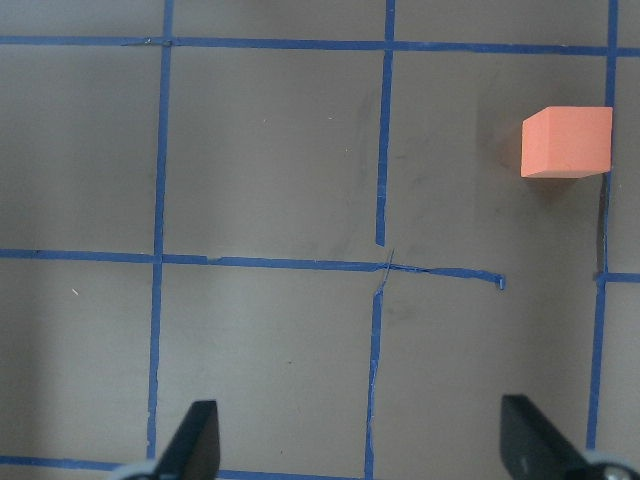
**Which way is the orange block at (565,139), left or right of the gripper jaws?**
right

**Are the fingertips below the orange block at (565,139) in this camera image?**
yes

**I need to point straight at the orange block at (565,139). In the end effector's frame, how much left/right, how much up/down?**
214 mm right, 124 mm up

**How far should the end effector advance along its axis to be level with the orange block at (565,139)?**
291 mm

